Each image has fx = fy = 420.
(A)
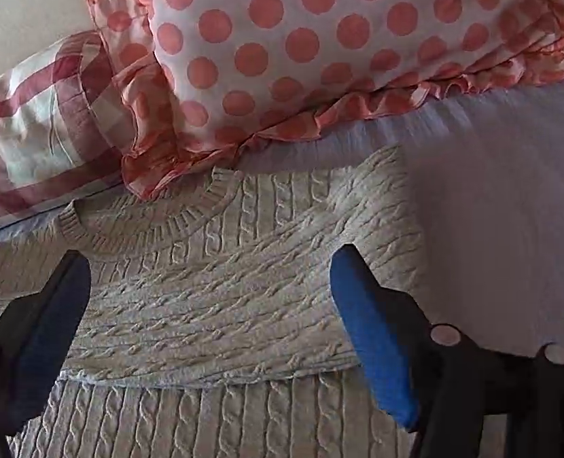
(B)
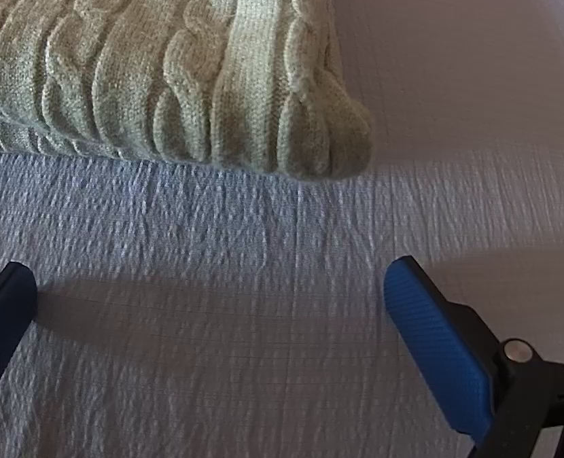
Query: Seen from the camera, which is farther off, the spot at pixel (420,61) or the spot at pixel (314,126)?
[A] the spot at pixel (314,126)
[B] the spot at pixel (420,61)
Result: [B]
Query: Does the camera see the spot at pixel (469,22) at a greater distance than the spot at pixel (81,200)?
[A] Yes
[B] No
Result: [A]
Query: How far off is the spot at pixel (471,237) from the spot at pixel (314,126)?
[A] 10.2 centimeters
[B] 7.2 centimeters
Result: [B]
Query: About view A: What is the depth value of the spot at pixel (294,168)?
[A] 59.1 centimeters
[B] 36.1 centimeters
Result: [B]
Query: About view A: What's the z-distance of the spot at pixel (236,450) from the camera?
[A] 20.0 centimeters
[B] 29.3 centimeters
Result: [A]
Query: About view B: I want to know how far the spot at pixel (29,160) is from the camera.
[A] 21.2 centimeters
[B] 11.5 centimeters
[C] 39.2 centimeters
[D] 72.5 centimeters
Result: [B]
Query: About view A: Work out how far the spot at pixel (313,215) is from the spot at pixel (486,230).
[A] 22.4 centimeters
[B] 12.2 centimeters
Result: [B]
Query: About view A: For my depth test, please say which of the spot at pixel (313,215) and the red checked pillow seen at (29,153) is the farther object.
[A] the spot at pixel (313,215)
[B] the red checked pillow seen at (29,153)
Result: [B]
